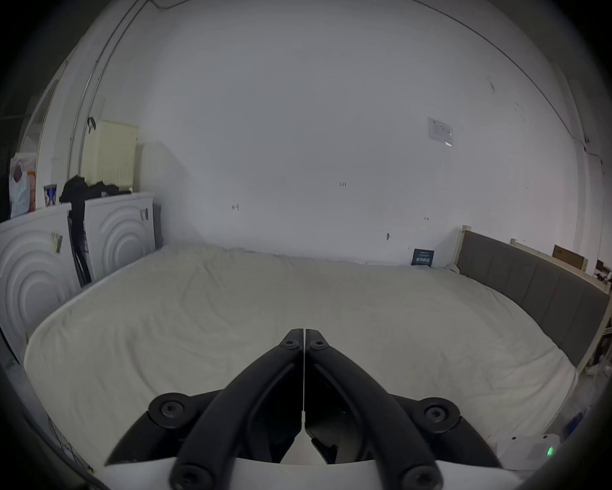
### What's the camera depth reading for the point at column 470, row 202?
The camera is 43.2 inches from the point at column 470, row 202.

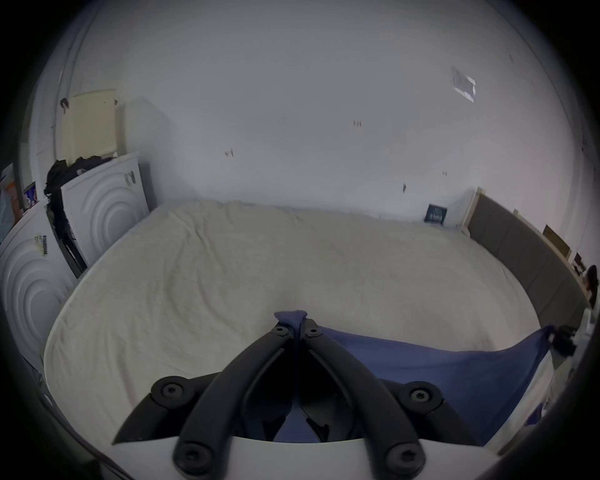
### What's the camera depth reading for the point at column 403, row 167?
The camera is 32.5 inches from the point at column 403, row 167.

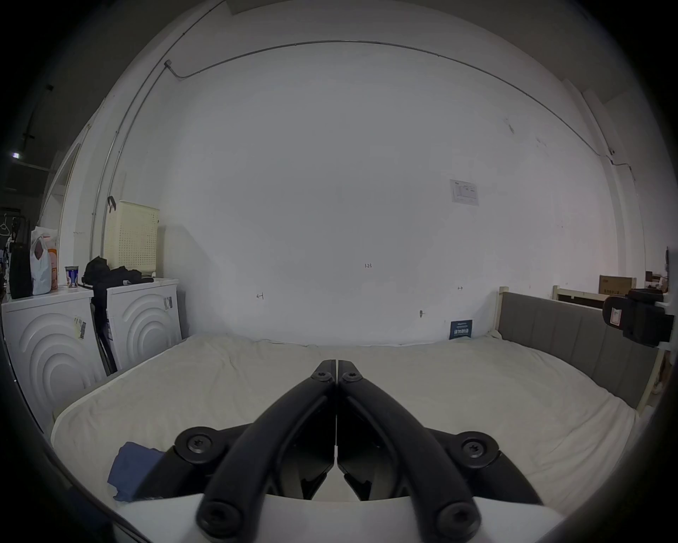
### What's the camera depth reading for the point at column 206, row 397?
The camera is 19.4 inches from the point at column 206, row 397.

